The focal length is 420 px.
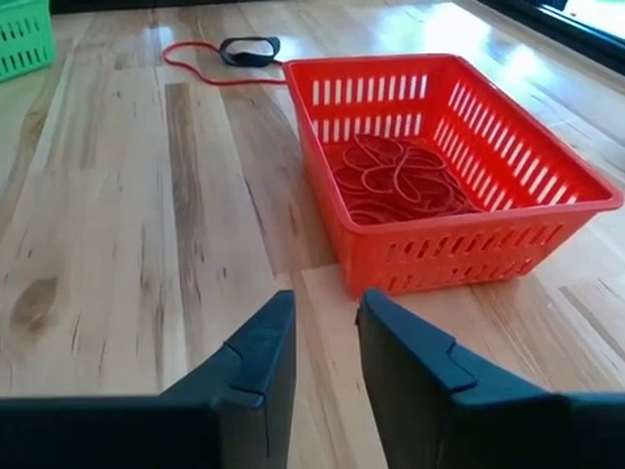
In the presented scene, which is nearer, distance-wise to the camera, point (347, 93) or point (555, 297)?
point (555, 297)

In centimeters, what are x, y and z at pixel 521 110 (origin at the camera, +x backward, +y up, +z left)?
(-21.8, 6.3, -10.5)

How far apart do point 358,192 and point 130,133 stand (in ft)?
0.553

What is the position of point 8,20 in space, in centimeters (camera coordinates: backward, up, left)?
(-31.8, 16.8, 23.9)

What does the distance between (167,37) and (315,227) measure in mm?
325

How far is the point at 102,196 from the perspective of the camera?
0.243m

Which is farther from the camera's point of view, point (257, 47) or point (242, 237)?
point (257, 47)

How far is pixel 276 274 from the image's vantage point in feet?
0.676

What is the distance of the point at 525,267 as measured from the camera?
0.647 ft

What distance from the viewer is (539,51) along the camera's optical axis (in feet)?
1.437

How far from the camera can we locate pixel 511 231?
0.167 meters

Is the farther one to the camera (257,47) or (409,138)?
(257,47)

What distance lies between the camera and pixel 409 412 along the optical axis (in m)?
0.071

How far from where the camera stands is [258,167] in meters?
0.270

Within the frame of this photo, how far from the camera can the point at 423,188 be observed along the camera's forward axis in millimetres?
246

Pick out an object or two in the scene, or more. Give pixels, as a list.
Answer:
- thin red band [198, 59]

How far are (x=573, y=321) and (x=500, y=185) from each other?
0.075m
